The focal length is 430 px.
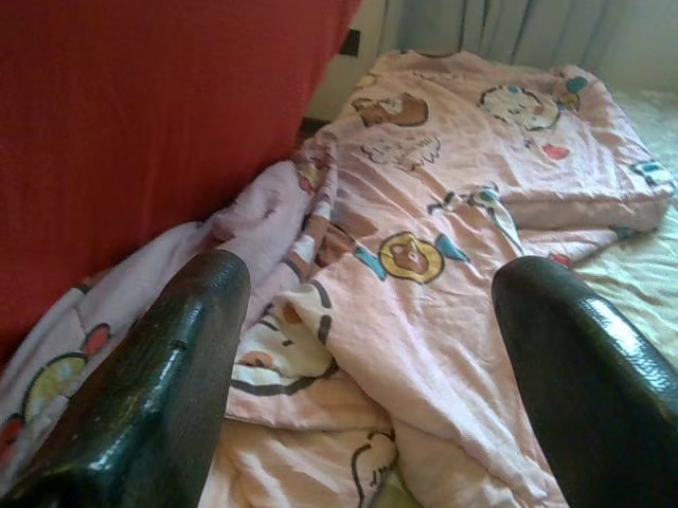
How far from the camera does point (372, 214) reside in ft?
1.861

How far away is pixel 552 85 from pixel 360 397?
99.9cm

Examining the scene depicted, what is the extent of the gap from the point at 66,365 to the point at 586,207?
2.148 ft

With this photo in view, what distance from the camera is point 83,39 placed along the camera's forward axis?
0.231 meters

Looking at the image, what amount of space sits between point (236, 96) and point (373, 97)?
0.531 m

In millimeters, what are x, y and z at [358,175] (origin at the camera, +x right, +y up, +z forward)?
(29, 119, 659)

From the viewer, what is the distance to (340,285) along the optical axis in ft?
1.322

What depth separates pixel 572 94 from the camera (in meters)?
1.001

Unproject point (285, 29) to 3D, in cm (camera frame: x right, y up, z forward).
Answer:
(-5.5, 22.4, 42.5)

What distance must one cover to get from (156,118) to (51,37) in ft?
0.375

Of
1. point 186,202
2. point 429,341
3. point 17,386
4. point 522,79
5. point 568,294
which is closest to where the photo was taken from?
point 568,294

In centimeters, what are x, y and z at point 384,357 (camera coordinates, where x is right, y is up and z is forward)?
(3.6, -8.6, 34.6)

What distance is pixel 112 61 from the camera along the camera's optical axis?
0.258m

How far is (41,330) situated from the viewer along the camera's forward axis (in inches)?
13.39

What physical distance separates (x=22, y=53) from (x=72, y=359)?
0.230m

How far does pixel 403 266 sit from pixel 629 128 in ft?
2.385

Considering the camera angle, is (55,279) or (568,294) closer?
(568,294)

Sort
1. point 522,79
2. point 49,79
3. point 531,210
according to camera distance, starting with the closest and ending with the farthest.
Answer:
point 49,79, point 531,210, point 522,79

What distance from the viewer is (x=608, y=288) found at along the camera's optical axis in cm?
55.1

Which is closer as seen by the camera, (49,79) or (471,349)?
(49,79)

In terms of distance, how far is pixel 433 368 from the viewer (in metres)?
0.364

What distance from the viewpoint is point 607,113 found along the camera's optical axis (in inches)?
35.83

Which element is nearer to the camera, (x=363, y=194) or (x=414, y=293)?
(x=414, y=293)
